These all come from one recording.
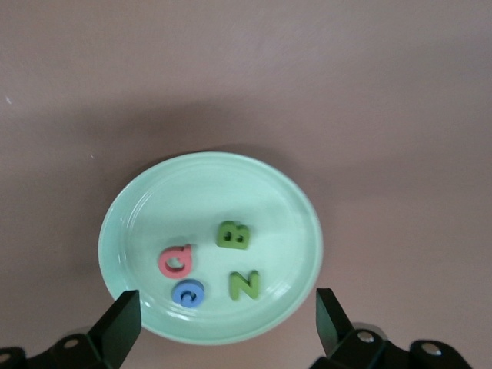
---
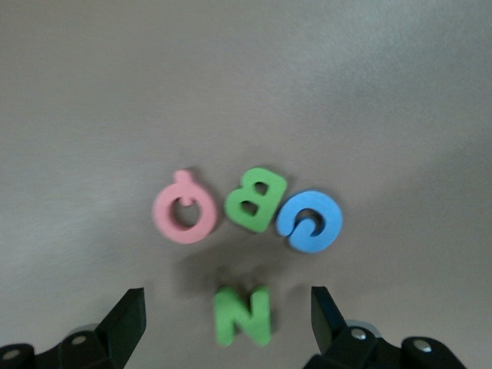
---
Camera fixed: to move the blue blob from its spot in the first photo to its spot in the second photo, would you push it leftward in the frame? no
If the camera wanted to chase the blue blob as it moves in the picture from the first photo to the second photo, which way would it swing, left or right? right
